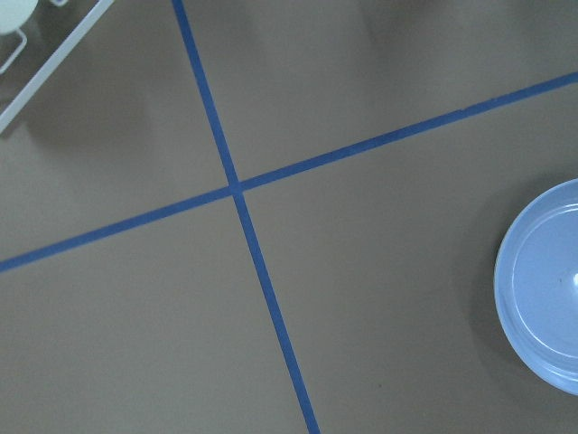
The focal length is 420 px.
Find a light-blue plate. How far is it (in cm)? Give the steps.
Location: (536, 264)
Edge pixels: (536, 199), (536, 372)
Size in pixels = 372 - 199 = 173 px
Actual size: about 15.8 cm
Depth = focal length * actual size / size in pixels = 420 * 15.8 / 173 = 38.4 cm
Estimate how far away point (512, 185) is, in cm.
40.8
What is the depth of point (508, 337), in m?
0.377
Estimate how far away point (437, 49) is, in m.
0.413
